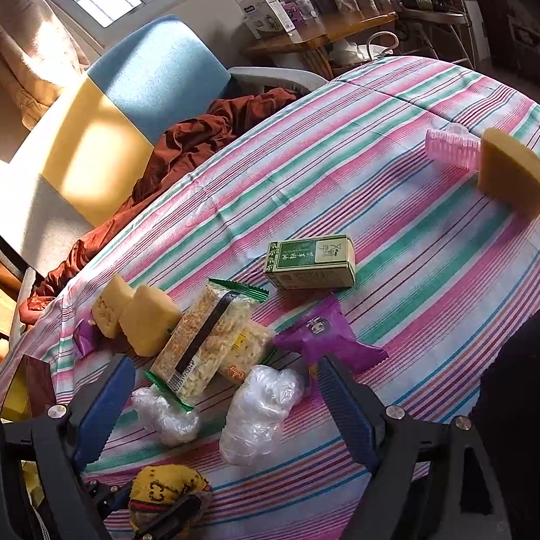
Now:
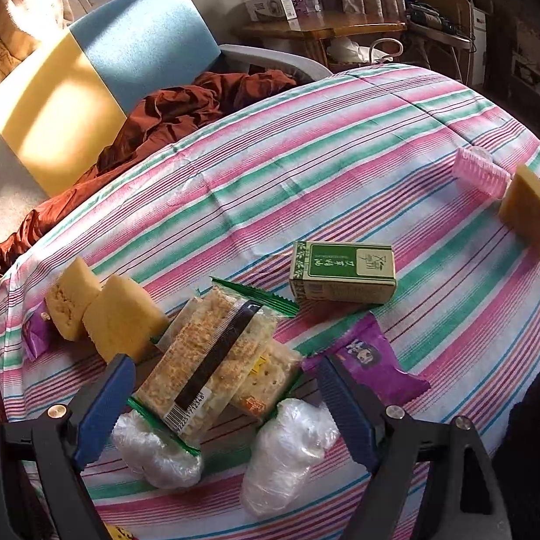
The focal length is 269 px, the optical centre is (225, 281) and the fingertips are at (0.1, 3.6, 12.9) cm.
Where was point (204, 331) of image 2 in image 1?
[197, 316]
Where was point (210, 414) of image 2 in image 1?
[201, 378]
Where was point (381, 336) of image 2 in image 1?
[337, 312]
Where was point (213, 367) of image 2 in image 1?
[201, 341]
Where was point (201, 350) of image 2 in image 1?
[195, 330]
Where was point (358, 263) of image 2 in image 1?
[317, 253]
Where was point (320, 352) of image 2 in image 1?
[286, 328]
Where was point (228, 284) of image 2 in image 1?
[219, 282]
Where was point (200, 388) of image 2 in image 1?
[191, 357]
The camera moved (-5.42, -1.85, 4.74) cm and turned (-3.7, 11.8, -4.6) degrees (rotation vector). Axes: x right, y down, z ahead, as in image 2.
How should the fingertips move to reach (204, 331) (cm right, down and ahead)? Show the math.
In image 1: (197, 316)
Lens distortion: small
With the camera's turn undone = (197, 316) rotated by (3.7, -11.8, 4.6) degrees = (137, 295)
Parallax in x = 137 - 204 = -67 px
Pixels from centre = 137 - 225 = -88 px
Depth = (focal length × move right - pixels from centre × move ahead) / parallax = (269 × (-5.42) - (-88) × 4.74) / (-67) = (-1457.98 - (-417.12)) / (-67) = -1040.86 / (-67) = 15.5 cm
Right of the camera = (x - centre x) × depth / focal length = (204 - 225) × 15.5 / 269 = -1.2 cm
Down from the camera = (y - centre y) × depth / focal length = (331 - 281) × 15.5 / 269 = 2.9 cm
From the fingertips = (right, down, depth) - fingertips = (-1.2, 2.9, 15.5) - (0.1, 3.6, 12.9) = (-1.3, -0.7, 2.6) cm
Is that point where the fingertips would close? no
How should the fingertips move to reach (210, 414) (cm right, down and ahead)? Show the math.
In image 1: (201, 378)
Lens distortion: significant, but it mostly cancels in the depth
With the camera's turn undone = (201, 378) rotated by (3.7, -11.8, 4.6) degrees = (137, 358)
Parallax in x = 137 - 210 = -73 px
Pixels from centre = 137 - 225 = -88 px
Depth = (focal length × move right - pixels from centre × move ahead) / parallax = (269 × (-5.42) - (-88) × 4.74) / (-73) = (-1457.98 - (-417.12)) / (-73) = -1040.86 / (-73) = 14.3 cm
Right of the camera ≈ -0.8 cm
Down from the camera ≈ 7.8 cm
From the fingertips = (right, down, depth) - fingertips = (-0.8, 7.8, 14.3) - (0.1, 3.6, 12.9) = (-0.9, 4.2, 1.4) cm
Is that point where the fingertips would close? no
